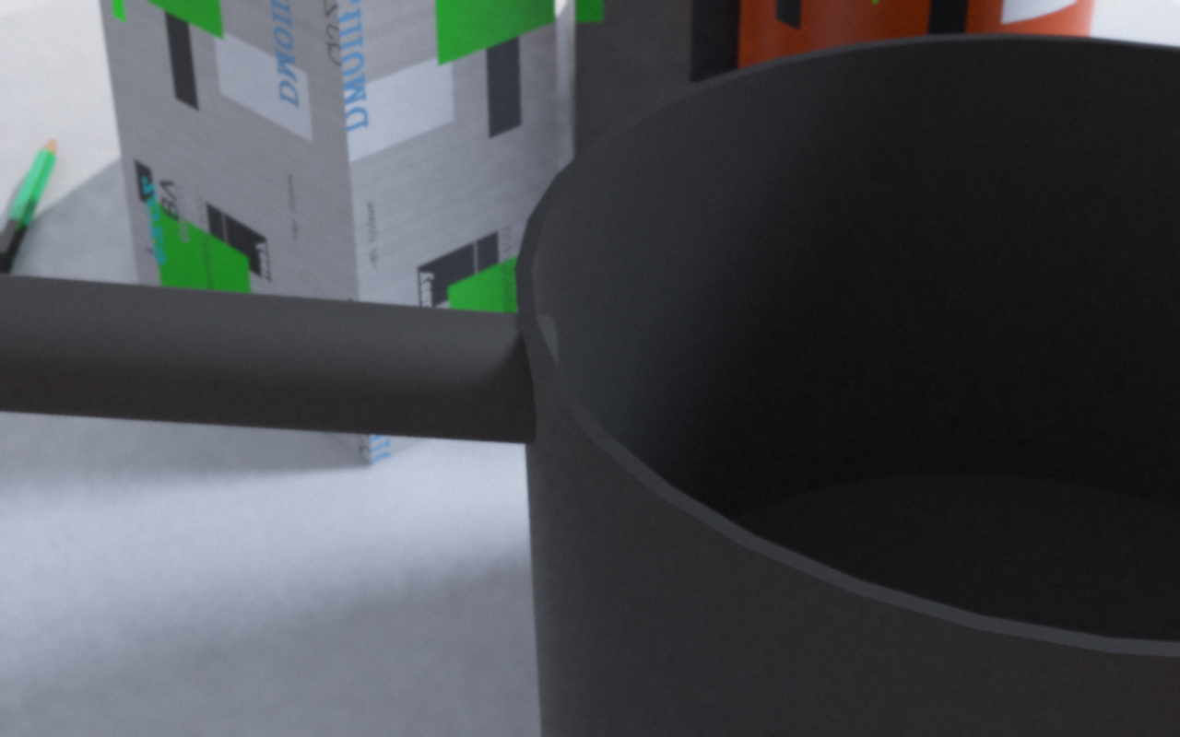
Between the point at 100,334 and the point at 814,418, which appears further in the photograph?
the point at 814,418

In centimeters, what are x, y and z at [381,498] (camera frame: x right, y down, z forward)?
(-5.0, 3.1, 48.9)

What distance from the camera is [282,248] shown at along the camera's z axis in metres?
0.490

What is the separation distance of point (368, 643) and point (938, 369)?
14.5cm

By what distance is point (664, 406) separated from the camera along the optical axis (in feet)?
1.451

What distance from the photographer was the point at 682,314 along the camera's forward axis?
17.11 inches

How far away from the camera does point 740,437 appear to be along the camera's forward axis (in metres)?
0.465

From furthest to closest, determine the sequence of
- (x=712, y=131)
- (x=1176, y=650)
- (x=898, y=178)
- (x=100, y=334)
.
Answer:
(x=898, y=178)
(x=712, y=131)
(x=100, y=334)
(x=1176, y=650)

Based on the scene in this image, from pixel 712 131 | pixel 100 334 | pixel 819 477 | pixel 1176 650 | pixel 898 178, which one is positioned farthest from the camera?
pixel 819 477

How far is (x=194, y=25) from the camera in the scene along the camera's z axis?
48.0 centimetres

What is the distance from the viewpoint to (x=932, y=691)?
11.11 inches

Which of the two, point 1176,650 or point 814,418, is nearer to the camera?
point 1176,650

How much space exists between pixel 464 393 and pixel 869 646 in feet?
0.274

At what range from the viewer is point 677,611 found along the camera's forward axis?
0.307 metres

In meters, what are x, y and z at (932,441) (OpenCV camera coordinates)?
(0.081, 0.017, 0.485)

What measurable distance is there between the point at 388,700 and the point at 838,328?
0.130 m

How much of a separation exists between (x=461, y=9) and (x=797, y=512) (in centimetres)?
13.9

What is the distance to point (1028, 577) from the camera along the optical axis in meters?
0.457

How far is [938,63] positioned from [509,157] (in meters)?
0.109

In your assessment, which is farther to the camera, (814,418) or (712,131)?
(814,418)

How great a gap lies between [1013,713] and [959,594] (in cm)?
17.5

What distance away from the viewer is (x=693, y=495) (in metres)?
0.463

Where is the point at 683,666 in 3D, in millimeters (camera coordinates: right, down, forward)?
(14, 45, 311)
